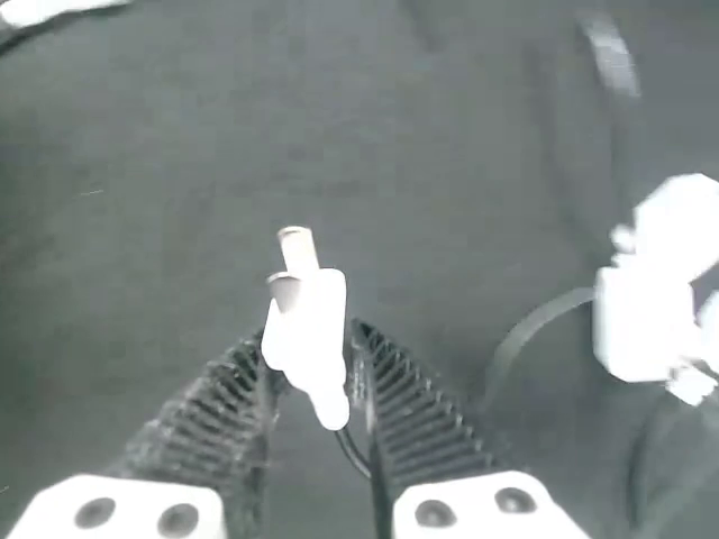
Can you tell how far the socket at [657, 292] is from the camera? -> 0.244 metres
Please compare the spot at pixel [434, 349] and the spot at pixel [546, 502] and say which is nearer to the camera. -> the spot at pixel [546, 502]
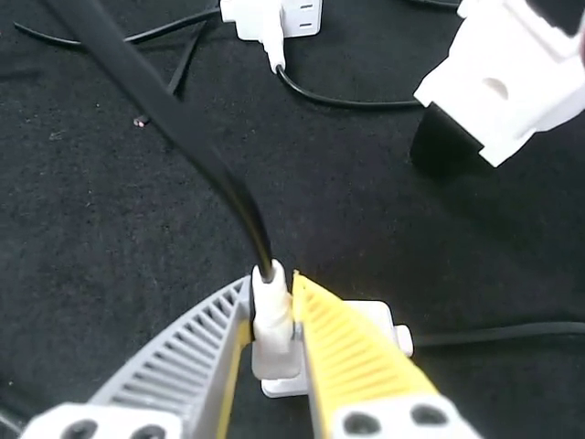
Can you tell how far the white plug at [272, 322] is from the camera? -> 0.117 metres
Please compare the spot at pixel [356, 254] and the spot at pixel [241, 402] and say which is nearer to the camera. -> the spot at pixel [241, 402]
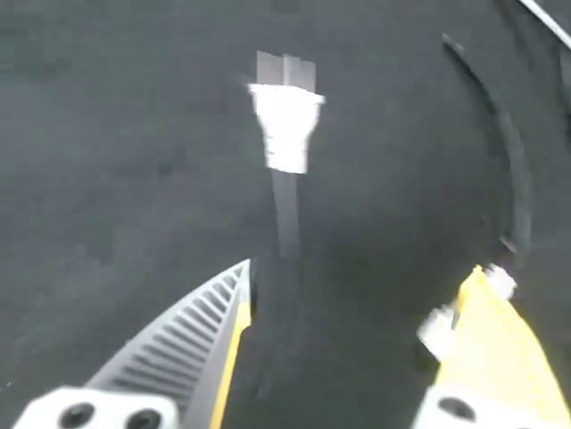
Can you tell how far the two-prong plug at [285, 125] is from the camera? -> 0.206 metres
